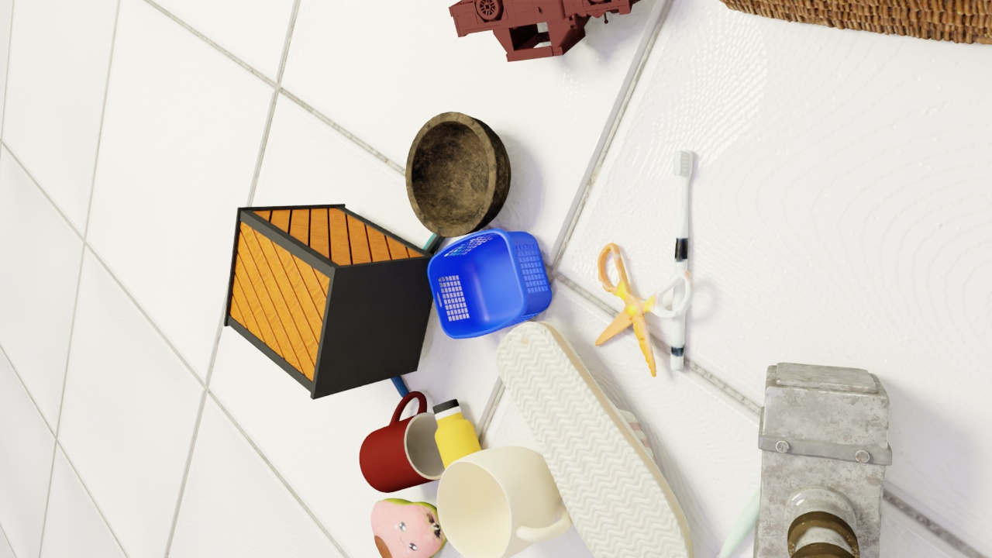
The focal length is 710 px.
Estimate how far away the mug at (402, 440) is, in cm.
79.8
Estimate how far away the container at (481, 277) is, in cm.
70.1
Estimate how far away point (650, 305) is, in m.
0.61
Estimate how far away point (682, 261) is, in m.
0.59
